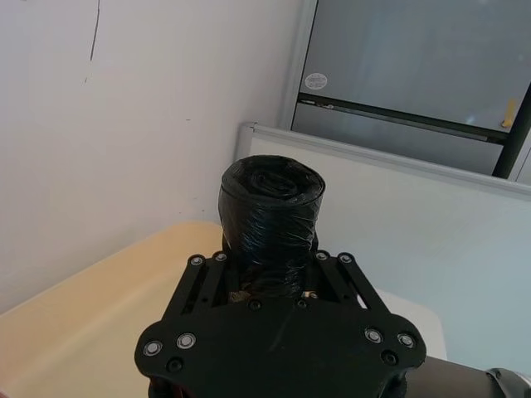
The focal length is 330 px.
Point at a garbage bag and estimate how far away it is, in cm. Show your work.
Position in the image: (270, 220)
Edge pixels: (222, 227), (315, 227)
Apparent size = 315 - 222 = 93 px
Physical size ≈ 4.3 cm
Depth = focal length × physical size / apparent size = 330 × 4.3 / 93 = 15.3 cm
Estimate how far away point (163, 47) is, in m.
0.432
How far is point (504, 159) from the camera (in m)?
1.028
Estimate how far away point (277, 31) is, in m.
0.735
